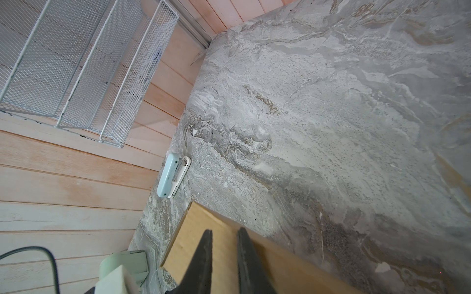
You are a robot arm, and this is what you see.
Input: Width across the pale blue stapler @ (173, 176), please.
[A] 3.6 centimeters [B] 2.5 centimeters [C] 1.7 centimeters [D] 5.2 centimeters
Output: D
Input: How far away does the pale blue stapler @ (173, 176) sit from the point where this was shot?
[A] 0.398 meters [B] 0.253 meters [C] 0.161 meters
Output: A
